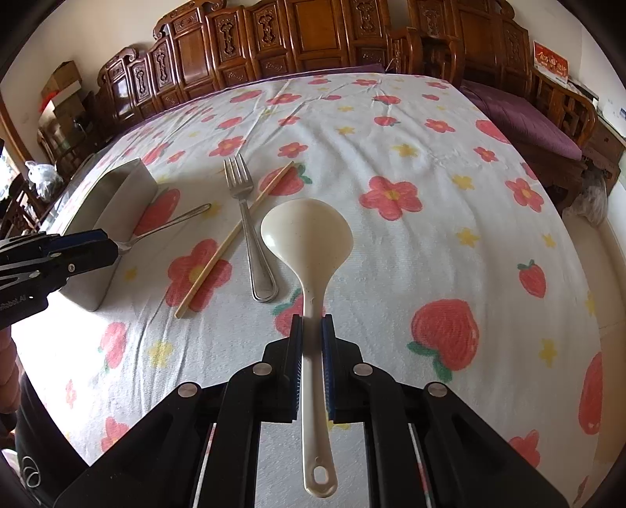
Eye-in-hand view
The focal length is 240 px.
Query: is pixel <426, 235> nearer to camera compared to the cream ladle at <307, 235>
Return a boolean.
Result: False
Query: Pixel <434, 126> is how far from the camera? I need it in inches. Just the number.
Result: 10.4
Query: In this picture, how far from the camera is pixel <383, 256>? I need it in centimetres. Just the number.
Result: 16.8
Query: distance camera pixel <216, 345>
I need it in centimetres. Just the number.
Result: 15.1
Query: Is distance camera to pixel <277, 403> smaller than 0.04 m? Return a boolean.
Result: False
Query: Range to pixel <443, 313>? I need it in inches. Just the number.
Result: 5.5
